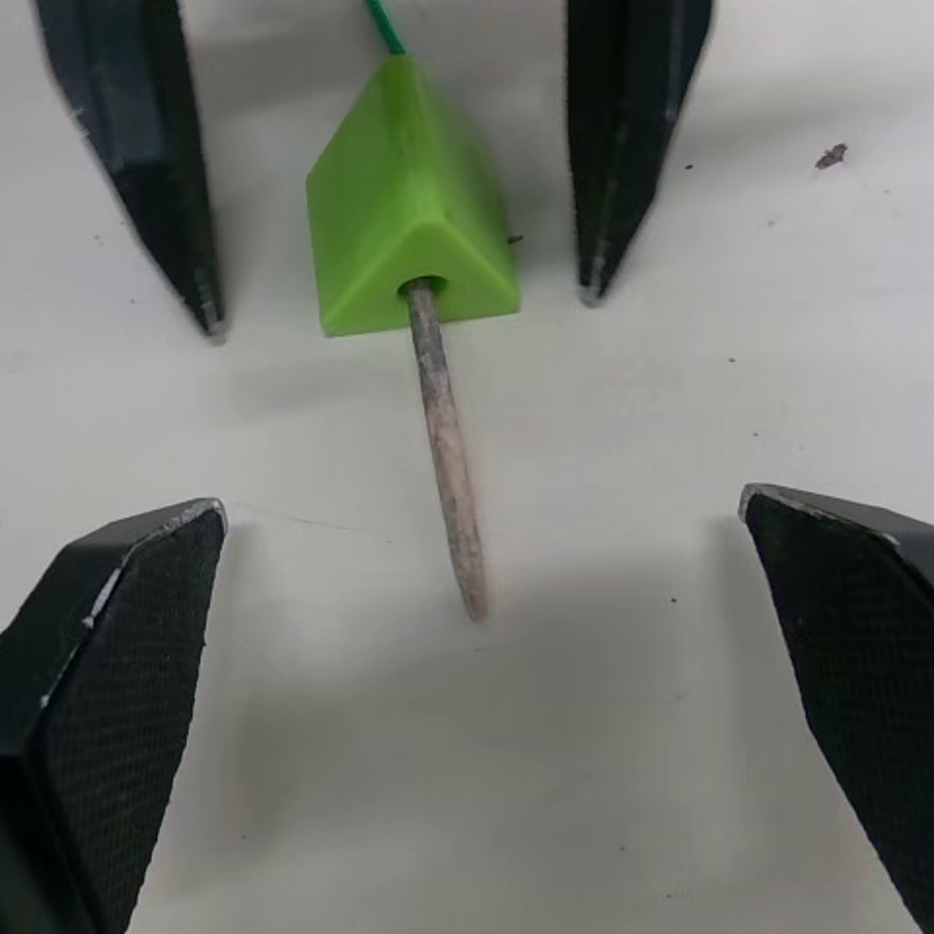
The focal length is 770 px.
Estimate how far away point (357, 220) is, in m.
0.109
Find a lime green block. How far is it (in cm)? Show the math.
Location: (405, 205)
Endpoints: (387, 59), (416, 277)
Apparent size = √((416 − 387)² + (277 − 59)²) = 220 px
Real size ≈ 3.1 cm
Distance = focal length × real size ÷ apparent size = 770 × 3.1 ÷ 220 = 10.8 cm
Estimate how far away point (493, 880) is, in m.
0.099
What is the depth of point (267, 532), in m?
0.113
